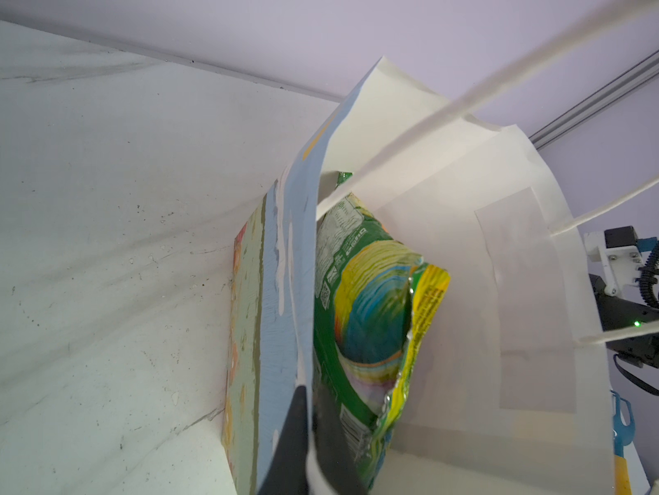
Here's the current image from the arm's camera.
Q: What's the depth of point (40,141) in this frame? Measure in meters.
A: 0.292 m.
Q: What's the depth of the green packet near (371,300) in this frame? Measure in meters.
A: 0.124 m.
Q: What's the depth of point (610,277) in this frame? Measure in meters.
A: 0.359 m.
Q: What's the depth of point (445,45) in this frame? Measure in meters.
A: 0.464 m.
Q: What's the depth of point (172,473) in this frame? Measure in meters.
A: 0.255 m.
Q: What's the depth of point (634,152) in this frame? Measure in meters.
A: 0.593 m.
